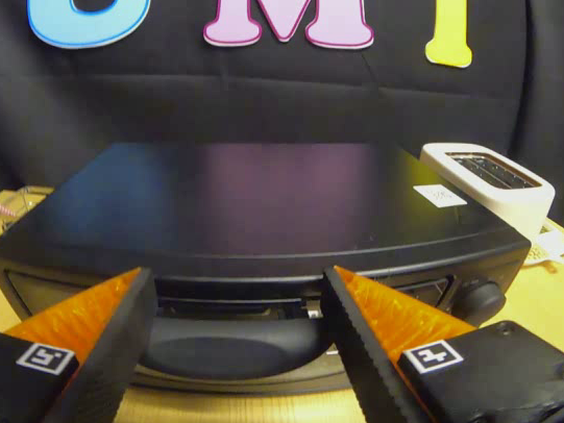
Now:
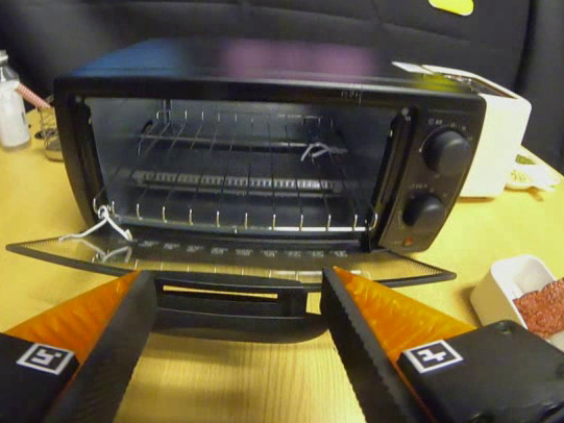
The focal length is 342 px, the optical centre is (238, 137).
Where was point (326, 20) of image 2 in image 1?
[316, 89]
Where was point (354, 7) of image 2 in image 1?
[347, 72]
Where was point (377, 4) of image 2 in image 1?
[372, 66]
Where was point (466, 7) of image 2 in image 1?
[465, 58]
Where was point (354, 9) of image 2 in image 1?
[347, 74]
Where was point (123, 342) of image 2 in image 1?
on the gripper
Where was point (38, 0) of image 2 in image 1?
out of view
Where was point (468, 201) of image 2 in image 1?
hidden
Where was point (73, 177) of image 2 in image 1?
hidden
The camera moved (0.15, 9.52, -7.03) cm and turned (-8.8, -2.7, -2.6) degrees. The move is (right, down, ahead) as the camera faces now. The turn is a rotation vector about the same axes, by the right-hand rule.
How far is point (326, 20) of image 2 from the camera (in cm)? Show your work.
Match in image 1: (316, 89)
Lens distortion: too large to triangulate
Depth ≈ 71.6 cm
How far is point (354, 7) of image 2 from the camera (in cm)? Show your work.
Match in image 1: (347, 72)
Lens distortion: too large to triangulate
Depth ≈ 70.2 cm
